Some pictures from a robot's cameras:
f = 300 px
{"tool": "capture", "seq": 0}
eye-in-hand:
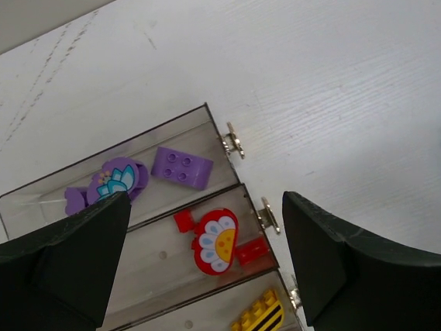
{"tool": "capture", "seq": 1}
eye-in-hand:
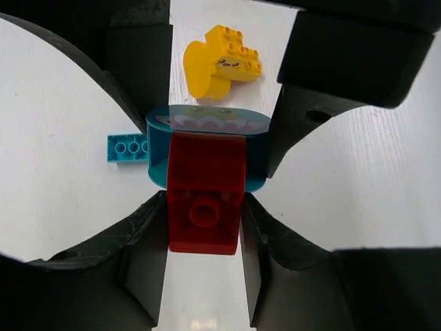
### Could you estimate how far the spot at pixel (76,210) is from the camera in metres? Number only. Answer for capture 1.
0.37

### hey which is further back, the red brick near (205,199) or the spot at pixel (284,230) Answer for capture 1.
red brick near (205,199)

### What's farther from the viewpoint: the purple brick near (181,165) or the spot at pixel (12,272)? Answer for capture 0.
purple brick near (181,165)

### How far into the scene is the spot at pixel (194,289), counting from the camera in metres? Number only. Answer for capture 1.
0.34

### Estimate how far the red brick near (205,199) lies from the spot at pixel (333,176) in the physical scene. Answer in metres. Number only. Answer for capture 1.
0.24

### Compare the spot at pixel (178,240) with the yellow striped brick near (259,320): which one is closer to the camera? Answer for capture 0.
yellow striped brick near (259,320)

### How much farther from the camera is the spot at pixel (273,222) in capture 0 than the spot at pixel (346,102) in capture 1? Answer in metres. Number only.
0.21

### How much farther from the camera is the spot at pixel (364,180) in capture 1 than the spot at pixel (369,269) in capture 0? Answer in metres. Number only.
0.27

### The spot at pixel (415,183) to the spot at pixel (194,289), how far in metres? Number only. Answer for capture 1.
0.27

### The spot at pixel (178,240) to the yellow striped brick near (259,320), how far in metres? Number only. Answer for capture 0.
0.11

